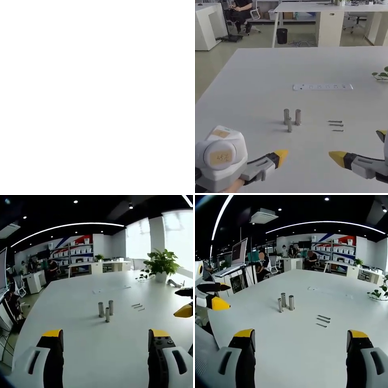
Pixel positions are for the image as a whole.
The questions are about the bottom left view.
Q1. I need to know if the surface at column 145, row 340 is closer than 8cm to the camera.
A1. no

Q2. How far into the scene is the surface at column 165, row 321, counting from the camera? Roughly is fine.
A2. It's roughly 25cm from the lens.

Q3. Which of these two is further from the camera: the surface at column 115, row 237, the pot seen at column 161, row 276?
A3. The more distant is the surface at column 115, row 237.

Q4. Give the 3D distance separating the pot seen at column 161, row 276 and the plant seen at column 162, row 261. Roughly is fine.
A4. Just about 16cm.

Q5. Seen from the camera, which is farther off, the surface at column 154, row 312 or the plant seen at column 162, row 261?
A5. The plant seen at column 162, row 261 is more distant.

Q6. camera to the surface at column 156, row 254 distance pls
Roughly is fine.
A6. Depth: 64cm.

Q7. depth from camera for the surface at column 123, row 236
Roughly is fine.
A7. About 392cm.

